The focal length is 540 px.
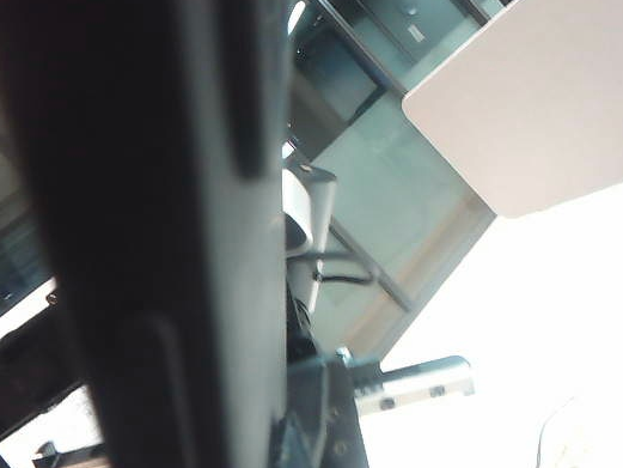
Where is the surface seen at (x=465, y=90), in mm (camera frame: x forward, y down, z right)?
(930, -245, 263)

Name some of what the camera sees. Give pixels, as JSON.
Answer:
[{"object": "phone", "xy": [141, 224]}]

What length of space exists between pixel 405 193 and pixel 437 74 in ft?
9.92

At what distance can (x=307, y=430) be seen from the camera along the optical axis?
0.20 metres

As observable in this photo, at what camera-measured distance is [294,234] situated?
0.28 metres

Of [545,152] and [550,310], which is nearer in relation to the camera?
[550,310]

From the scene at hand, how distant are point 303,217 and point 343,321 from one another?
11.386 ft

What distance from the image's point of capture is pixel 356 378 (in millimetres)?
225

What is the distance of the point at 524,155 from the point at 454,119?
0.14 meters

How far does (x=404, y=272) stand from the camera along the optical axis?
3846 mm

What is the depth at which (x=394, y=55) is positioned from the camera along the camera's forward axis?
12.955 feet

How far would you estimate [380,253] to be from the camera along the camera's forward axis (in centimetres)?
387.1

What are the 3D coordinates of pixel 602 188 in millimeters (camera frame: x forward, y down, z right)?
(906, -75, 478)

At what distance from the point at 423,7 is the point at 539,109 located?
3.42 metres

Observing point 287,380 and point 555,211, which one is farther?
point 555,211

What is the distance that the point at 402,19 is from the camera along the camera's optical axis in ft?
12.94

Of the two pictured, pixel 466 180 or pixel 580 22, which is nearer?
pixel 580 22

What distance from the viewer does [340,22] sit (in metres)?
3.89
